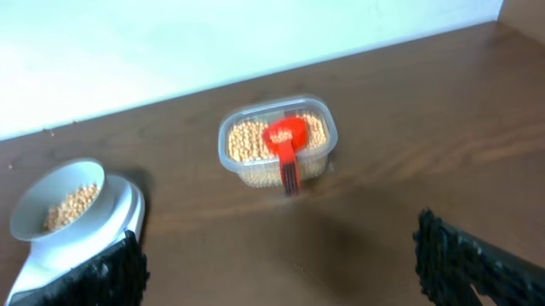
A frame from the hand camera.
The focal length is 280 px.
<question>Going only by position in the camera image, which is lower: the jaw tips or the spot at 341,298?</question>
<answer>The spot at 341,298</answer>
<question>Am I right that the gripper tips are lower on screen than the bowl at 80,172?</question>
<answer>Yep</answer>
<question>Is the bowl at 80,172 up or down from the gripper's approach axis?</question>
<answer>Down</answer>
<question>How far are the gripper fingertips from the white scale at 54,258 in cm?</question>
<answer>39.1 centimetres</answer>
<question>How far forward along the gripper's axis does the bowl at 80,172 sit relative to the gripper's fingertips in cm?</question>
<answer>27.6 centimetres</answer>
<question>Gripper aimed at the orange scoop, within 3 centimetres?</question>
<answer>Nope</answer>
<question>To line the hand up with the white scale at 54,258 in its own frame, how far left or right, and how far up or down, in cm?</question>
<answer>Left by 27.8 centimetres; down by 20.0 centimetres</answer>
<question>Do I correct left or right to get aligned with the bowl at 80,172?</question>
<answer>Left</answer>
